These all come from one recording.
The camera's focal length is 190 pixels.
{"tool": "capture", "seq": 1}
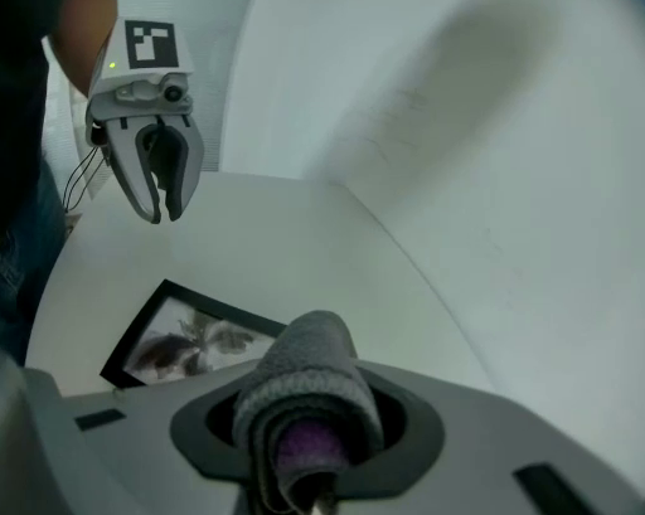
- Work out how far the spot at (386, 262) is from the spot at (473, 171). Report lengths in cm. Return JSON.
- {"answer_cm": 23}
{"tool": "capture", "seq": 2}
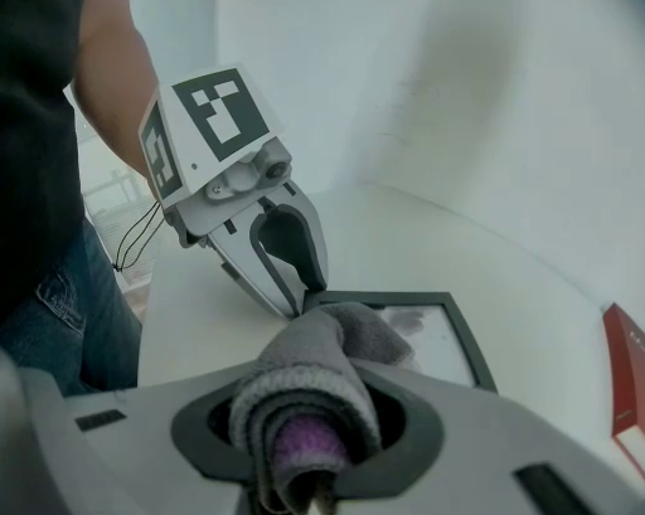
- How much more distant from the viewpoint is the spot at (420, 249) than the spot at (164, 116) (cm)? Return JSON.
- {"answer_cm": 20}
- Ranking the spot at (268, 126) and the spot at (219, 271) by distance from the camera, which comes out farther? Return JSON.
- {"answer": "spot at (219, 271)"}
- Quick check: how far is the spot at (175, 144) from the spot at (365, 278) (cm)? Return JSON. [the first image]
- {"answer_cm": 31}
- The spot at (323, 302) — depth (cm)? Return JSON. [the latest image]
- {"answer_cm": 17}
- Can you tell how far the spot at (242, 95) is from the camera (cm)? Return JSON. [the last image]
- {"answer_cm": 10}
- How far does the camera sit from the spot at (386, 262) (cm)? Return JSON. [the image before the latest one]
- {"answer_cm": 35}
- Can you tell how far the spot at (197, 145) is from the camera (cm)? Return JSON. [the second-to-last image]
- {"answer_cm": 16}
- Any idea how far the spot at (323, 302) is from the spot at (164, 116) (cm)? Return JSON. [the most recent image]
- {"answer_cm": 17}
